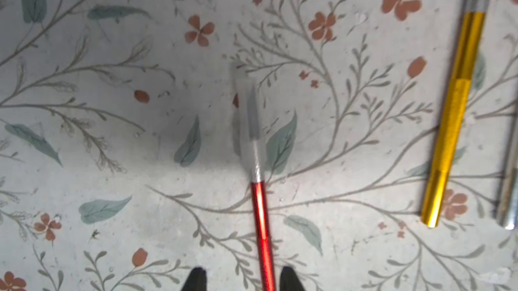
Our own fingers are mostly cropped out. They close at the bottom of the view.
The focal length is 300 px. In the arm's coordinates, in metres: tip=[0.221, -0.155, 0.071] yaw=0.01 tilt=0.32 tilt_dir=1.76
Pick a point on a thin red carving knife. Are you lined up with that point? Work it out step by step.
Thin red carving knife: at (262, 247)
Spot straight below the gripper: (245, 199)
Offset right in the image ≈ 0.009 m
Offset up in the image ≈ -0.021 m
Image right, in the arm's axes = (cos(yaw), sin(yaw)) = (cos(0.01), sin(0.01)) = (1.000, 0.010)
Image up, in the arm's axes = (-sin(yaw), cos(yaw)) = (-0.010, 1.000)
Move = offset right × image right + offset up × image up = 0.009 × (1.000, 0.010) + (-0.021) × (-0.010, 1.000) = (0.009, -0.021) m
New position = tip + move = (0.221, -0.155) + (0.009, -0.021) = (0.230, -0.176) m
Distance to move = √(0.009² + (-0.021)²) = 0.023 m
Lined up (within 0.02 m)? 0.023 ≥ 0.02, so no
